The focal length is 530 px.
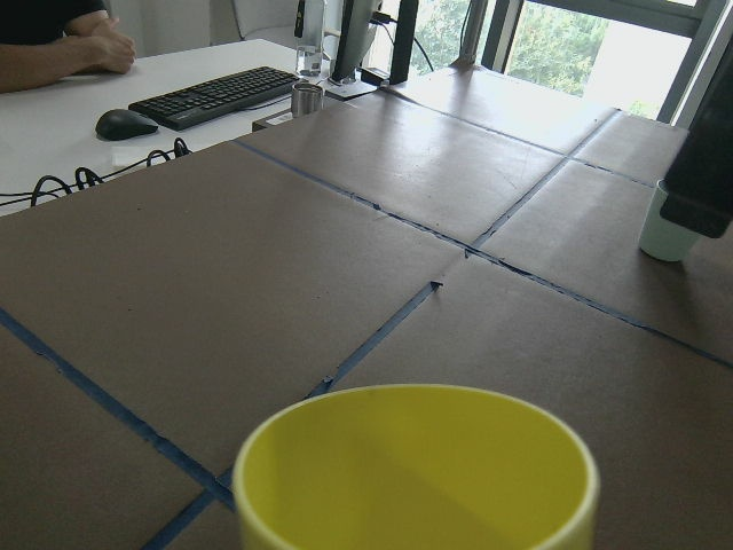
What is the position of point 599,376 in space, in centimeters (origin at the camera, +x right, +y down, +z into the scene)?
(20.9, 8.8, 47.9)

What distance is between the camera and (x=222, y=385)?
1.368ft

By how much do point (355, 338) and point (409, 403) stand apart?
1.111 feet

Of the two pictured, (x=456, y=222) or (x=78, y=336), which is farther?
(x=456, y=222)

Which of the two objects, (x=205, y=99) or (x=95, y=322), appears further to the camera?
(x=205, y=99)

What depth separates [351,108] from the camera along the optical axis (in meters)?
0.97

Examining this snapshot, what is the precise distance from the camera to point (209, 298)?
0.50 meters

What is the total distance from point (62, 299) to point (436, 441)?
1.446 ft

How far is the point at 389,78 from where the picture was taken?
1178mm

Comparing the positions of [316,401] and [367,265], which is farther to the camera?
[367,265]

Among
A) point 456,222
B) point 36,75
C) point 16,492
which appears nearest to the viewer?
point 16,492

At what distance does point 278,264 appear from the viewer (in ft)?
1.82

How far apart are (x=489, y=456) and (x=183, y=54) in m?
1.49

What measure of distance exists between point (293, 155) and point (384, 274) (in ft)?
0.99

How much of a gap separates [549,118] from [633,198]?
0.33 metres

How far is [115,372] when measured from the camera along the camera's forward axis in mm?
413

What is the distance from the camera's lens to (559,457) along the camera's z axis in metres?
0.12

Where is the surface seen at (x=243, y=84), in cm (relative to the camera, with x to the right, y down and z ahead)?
(-28.1, -44.0, 121.0)

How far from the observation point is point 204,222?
1.965ft

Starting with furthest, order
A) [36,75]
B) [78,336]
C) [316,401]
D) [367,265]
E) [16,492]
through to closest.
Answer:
[36,75] → [367,265] → [78,336] → [16,492] → [316,401]

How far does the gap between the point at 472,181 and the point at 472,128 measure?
22.5 cm

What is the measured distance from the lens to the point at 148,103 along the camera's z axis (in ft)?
3.44

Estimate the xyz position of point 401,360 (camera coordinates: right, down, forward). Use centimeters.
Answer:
(3.0, 7.2, 46.4)
